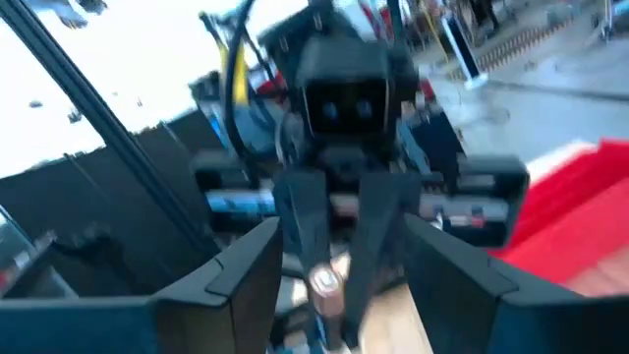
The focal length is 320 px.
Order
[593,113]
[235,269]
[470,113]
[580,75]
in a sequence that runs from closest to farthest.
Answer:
[235,269] < [593,113] < [580,75] < [470,113]

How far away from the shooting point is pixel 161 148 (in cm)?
244.9

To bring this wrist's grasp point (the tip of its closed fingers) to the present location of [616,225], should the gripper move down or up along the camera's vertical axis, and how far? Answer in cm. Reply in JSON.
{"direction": "down", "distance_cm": 4.9}

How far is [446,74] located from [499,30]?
946 mm

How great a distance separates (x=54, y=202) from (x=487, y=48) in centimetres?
486.7

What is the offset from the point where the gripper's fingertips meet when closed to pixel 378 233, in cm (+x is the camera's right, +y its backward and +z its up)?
(1.9, -3.4, -0.7)

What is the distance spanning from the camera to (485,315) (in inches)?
2.51

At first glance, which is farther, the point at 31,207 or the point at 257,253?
the point at 31,207

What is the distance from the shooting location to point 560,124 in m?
2.382

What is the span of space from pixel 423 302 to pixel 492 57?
15.870ft

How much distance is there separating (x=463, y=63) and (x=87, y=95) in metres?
4.205

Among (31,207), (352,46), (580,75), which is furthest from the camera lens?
(580,75)

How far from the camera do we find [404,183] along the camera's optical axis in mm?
156

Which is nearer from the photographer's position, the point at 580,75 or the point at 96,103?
the point at 96,103

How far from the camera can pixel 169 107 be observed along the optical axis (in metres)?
3.120

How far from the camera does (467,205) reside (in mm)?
173

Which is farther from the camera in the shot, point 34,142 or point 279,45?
point 34,142

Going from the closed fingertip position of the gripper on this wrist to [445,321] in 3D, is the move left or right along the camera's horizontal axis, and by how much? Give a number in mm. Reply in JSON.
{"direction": "right", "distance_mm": 22}

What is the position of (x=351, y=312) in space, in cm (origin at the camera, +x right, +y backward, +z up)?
(1.5, -12.0, -5.2)

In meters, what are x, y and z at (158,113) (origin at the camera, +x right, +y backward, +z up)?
(-1.503, -3.105, 0.606)

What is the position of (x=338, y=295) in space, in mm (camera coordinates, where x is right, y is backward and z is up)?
(10, -121, -45)

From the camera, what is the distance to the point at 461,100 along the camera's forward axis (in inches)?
152.46

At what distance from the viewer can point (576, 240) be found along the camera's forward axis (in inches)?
16.75

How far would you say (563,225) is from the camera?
0.417 meters

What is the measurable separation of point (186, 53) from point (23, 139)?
150.0 centimetres

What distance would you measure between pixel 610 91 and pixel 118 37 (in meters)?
4.139

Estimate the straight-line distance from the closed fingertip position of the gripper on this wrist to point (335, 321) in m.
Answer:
0.036
